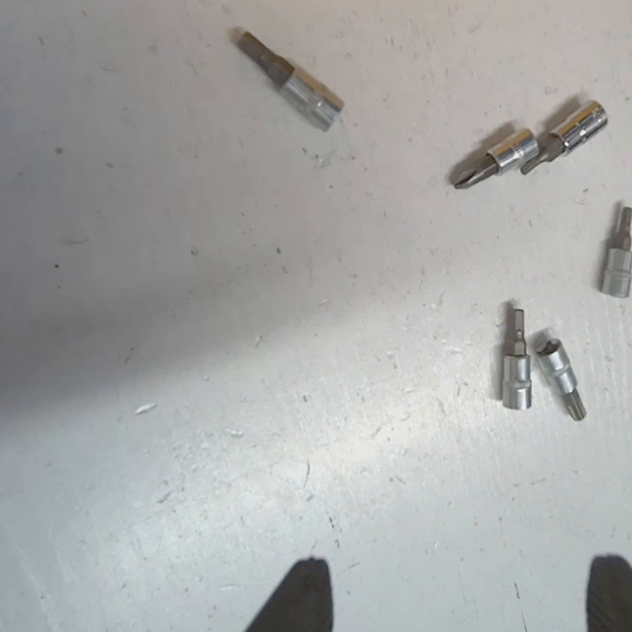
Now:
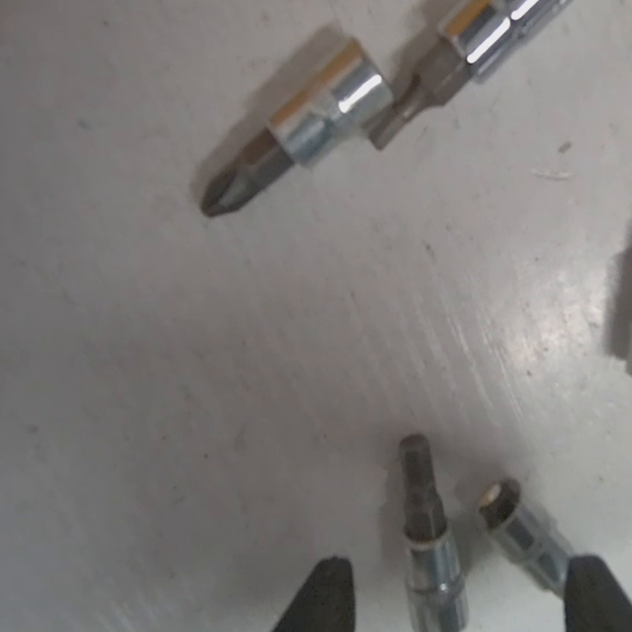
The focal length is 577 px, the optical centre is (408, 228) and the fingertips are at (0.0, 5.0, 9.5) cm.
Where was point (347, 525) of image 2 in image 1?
[477, 354]
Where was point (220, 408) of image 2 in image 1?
[434, 281]
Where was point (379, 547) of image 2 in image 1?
[489, 367]
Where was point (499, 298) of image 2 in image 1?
[554, 252]
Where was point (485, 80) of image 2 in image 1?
[566, 155]
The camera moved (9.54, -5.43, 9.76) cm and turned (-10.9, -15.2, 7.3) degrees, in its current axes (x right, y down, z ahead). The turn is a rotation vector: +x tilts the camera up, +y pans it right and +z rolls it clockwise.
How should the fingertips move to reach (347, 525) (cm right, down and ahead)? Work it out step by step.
In image 1: (477, 354)
Lens distortion: small
With the camera's turn undone = (477, 354) rotated by (10.9, 15.2, -7.3) degrees = (647, 227)
Parallax in x = 647 − 347 = 300 px
Pixels from centre = 647 − 408 = 239 px
Depth = (focal length × move right − pixels from centre × move ahead) / parallax = (577 × 9.54 − 239 × 9.76) / 300 = (5504.58 − 2332.64) / 300 = 3171.94 / 300 = 10.6 cm
Right of the camera ≈ -1.1 cm
Down from the camera ≈ 5.1 cm
Offset = (right, down, depth) − fingertips = (-1.1, 5.1, 10.6) − (0.0, 5.0, 9.5) = (-1.1, 0.1, 1.1) cm
Between the fingers? maybe
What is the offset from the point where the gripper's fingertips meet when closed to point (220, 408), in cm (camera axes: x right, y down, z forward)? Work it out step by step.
In image 1: (434, 281)
Lens distortion: small
With the camera's turn undone = (434, 281) rotated by (10.9, 15.2, -7.3) degrees = (593, 156)
Parallax in x = 593 − 220 = 373 px
Pixels from centre = 593 − 408 = 185 px
Depth = (focal length × move right − pixels from centre × move ahead) / parallax = (577 × 9.54 − 185 × 9.76) / 373 = (5504.58 − 1805.6) / 373 = 3698.98 / 373 = 9.9 cm
Right of the camera ≈ -3.2 cm
Down from the camera ≈ 2.9 cm
Offset = (right, down, depth) − fingertips = (-3.2, 2.9, 9.9) − (0.0, 5.0, 9.5) = (-3.2, -2.1, 0.4) cm
Between the fingers? maybe
